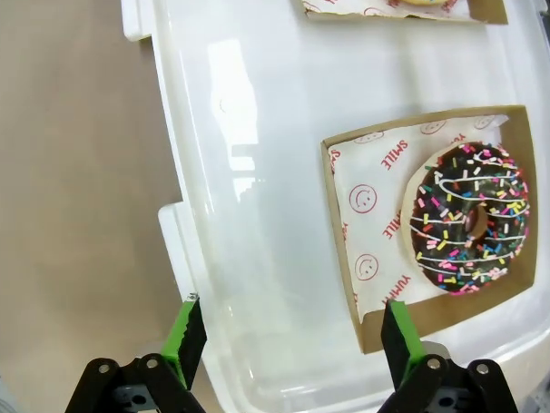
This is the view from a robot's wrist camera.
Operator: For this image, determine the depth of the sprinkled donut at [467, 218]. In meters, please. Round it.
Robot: 0.17 m
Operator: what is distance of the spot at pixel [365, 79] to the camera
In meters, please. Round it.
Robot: 0.19 m
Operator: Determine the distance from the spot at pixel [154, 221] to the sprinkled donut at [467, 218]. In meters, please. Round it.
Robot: 0.19 m
